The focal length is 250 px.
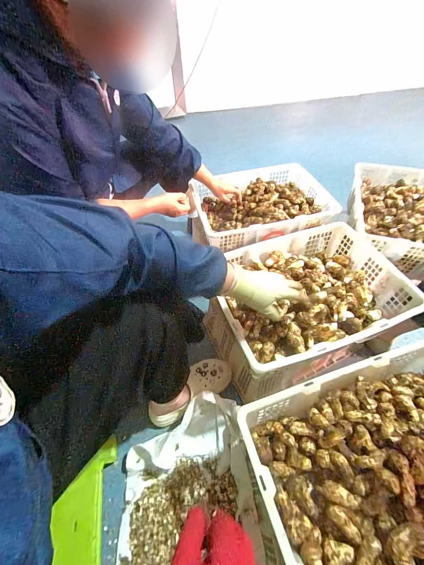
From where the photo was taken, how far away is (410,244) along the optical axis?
75.0 cm

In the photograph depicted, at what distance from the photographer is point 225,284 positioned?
44.3 cm

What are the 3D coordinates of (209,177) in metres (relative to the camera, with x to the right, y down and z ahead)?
(-0.009, -0.397, 0.966)

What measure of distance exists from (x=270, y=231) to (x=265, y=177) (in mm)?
349

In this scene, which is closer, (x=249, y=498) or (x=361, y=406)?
(x=361, y=406)

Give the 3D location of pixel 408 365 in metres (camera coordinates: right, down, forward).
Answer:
(0.481, 0.202, 0.623)

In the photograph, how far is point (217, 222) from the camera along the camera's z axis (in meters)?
1.025

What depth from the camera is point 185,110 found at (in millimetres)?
2187

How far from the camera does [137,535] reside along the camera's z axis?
0.598 m

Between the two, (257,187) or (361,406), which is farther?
(257,187)

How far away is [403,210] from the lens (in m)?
0.878

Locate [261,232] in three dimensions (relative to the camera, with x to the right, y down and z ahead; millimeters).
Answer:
(167, -168, 853)

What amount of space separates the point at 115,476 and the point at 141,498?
3.67 inches

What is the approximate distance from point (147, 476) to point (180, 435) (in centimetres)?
13.4

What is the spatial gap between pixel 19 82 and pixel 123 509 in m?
0.914

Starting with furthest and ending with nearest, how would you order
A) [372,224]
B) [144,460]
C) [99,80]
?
[372,224], [144,460], [99,80]

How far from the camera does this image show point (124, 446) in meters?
0.719

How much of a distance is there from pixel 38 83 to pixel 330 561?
0.858 m

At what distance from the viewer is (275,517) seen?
14.94 inches

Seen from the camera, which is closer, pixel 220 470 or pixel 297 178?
pixel 220 470

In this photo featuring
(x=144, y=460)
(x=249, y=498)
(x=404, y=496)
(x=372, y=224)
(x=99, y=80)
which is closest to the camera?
(x=404, y=496)

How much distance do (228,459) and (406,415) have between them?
43.3 cm

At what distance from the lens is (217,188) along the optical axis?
1.013m
